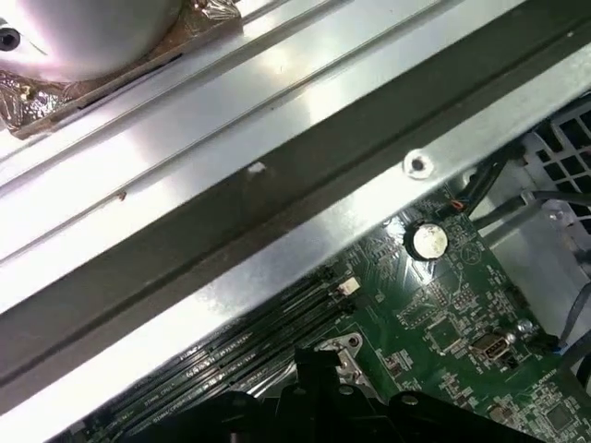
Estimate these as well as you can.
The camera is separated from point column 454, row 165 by 14.0 cm.
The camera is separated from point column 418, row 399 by 11.0 cm.
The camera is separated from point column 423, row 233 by 20.7 cm.
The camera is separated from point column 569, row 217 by 22.9 cm.
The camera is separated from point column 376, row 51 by 18.4 cm.
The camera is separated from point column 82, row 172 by 18.0 cm.
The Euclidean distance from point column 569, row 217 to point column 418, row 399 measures 19.0 cm.
